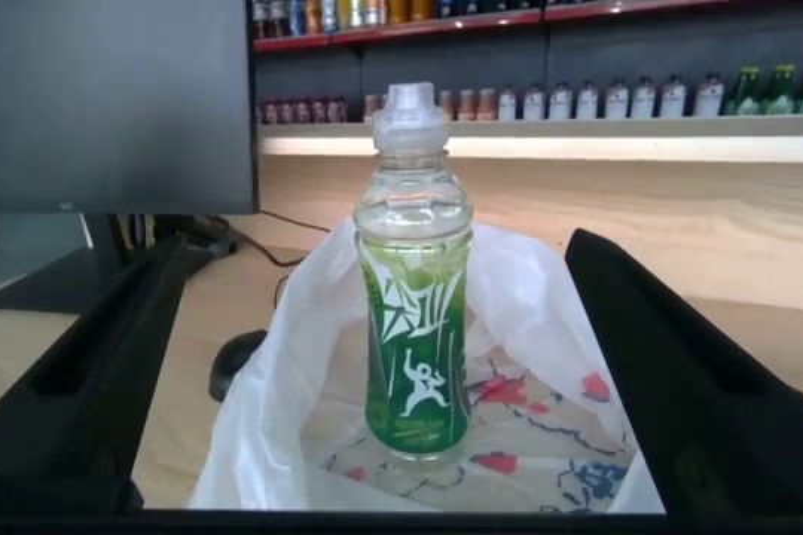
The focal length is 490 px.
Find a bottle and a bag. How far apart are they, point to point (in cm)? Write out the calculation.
Bottle: at (412, 216), depth ≈ 23.4 cm
Bag: at (550, 458), depth ≈ 31.7 cm
Offset across the image ≈ 18.1 cm
Depth offset = 31.7 - 23.4 = 8.3 cm
Straight-line distance = √(offset across the image² + depth offset²) = √(18.1² + 8.3²) = 19.9 cm
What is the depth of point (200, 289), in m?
0.619
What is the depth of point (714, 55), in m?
1.632
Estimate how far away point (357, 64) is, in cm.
210.5
